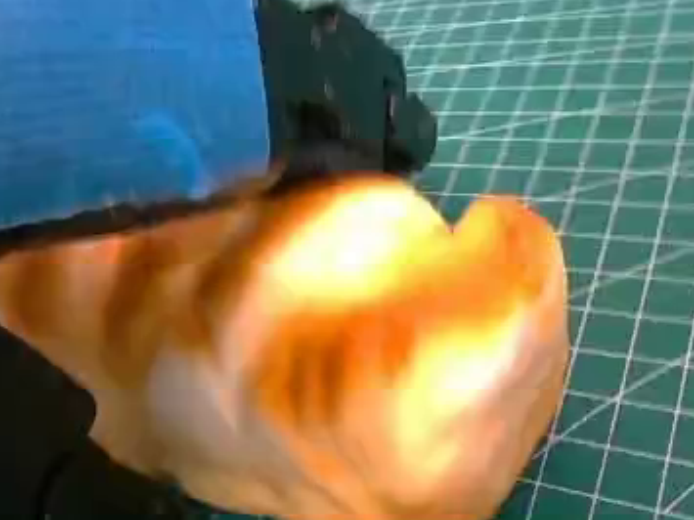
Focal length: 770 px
I want to know how far point x=571, y=292 is from the camera.

The depth is 157 mm.

which is nearer, point x=644, y=513 or point x=454, y=196

The closer one is point x=644, y=513.

what's the real distance point x=536, y=94 to point x=616, y=257

Around 57 mm.

